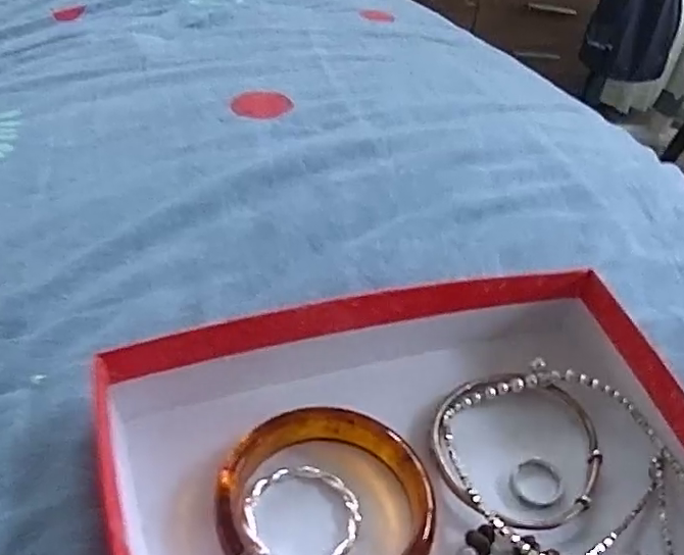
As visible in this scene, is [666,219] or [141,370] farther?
[666,219]

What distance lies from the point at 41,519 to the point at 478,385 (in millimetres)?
175

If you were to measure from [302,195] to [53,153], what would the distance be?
178mm

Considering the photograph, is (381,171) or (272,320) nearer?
(272,320)

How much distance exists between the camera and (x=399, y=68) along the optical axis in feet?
1.735

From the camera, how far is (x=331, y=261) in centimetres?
30.4

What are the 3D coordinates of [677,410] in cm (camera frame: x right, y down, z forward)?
(12.8, 4.7, 21.2)

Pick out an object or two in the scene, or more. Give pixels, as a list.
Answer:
- twisted silver ring (302, 510)

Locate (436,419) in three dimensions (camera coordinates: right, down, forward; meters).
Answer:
(0.036, 0.054, 0.231)

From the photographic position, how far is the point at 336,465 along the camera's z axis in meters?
0.217

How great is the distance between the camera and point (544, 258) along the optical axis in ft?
1.042

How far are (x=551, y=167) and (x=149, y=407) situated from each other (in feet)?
0.980

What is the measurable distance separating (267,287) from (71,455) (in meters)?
0.117

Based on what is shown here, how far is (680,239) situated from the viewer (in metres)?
0.362

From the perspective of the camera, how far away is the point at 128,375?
0.211 meters

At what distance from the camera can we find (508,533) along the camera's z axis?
0.191 metres

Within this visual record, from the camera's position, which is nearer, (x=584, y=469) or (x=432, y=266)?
(x=584, y=469)

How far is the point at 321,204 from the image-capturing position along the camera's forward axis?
341 millimetres
